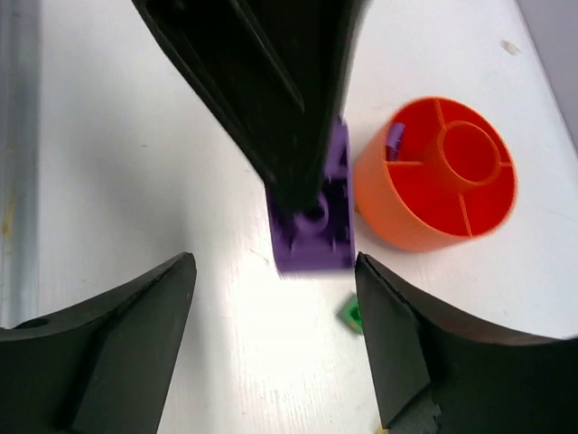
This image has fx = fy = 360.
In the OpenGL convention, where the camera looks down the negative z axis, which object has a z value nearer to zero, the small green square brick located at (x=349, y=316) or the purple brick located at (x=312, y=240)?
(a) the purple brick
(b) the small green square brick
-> (a) the purple brick
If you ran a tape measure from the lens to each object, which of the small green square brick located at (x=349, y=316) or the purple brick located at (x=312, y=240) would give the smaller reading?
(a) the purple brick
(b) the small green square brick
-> (a) the purple brick
